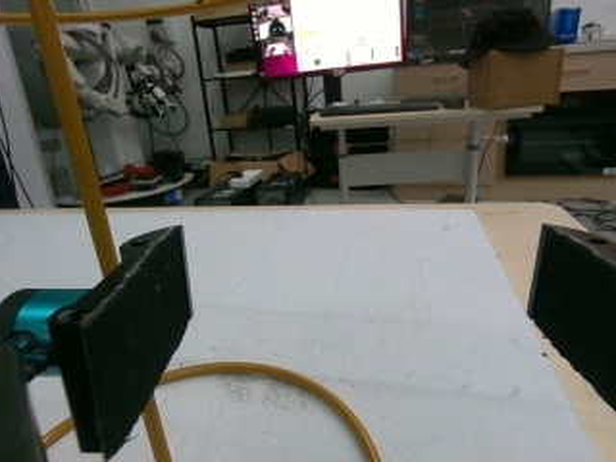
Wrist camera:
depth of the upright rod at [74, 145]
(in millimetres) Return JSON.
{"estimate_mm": 111}

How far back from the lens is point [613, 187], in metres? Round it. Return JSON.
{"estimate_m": 2.32}

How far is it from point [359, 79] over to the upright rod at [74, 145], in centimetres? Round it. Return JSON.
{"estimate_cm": 296}

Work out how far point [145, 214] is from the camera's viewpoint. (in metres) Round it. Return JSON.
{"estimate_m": 0.53}

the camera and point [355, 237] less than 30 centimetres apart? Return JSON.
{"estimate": false}

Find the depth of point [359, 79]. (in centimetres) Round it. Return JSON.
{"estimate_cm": 286}

